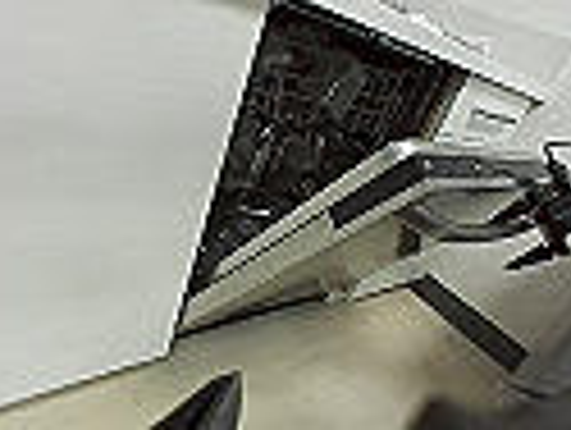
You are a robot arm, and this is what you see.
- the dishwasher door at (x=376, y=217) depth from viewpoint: 2 feet.
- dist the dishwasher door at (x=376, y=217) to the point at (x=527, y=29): 4 feet.
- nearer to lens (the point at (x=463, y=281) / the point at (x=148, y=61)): The point at (x=148, y=61).
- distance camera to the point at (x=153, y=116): 2 feet.
